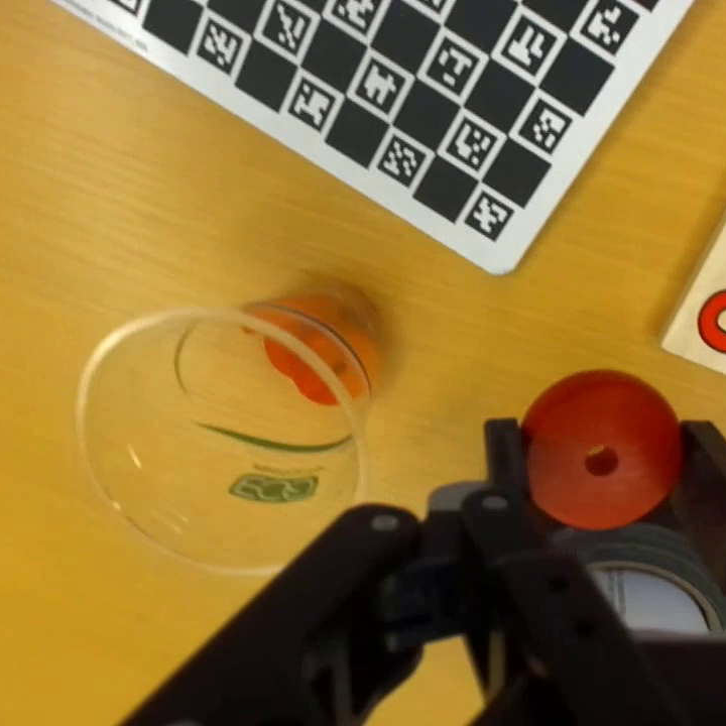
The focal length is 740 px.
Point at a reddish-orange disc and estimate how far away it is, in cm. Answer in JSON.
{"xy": [601, 427], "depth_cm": 15.1}
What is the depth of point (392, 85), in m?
0.274
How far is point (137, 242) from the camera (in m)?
0.323
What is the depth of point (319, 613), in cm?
9.7
